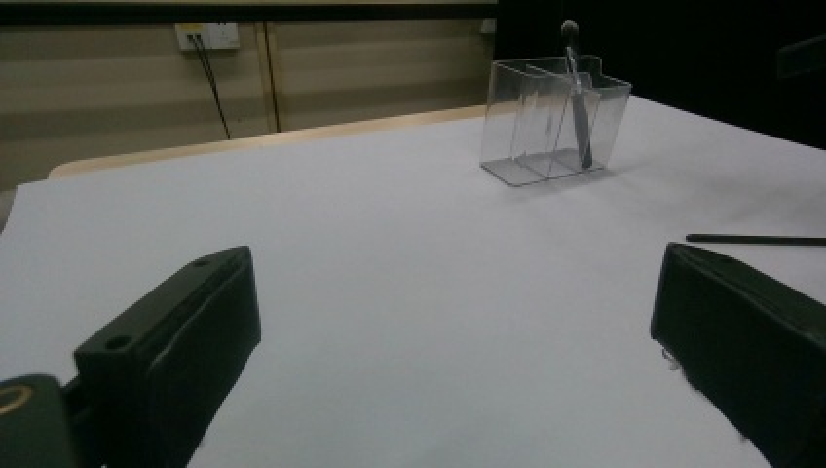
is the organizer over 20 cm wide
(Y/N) N.
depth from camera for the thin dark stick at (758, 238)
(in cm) About 32.6 cm.
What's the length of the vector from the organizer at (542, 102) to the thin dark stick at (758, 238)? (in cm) About 19.9 cm.
